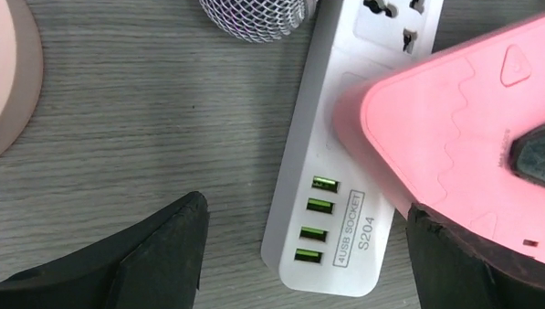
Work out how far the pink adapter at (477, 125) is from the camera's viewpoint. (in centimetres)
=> It's about 14.4 centimetres away.
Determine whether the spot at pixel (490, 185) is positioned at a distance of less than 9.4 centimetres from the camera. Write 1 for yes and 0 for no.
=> 0
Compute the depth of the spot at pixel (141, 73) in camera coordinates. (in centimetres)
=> I'd estimate 17.6 centimetres.
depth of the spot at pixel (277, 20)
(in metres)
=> Close to 0.156 metres.
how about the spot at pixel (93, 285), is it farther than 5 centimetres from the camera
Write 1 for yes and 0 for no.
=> 1
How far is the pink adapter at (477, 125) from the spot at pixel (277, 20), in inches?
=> Just about 3.5 inches.
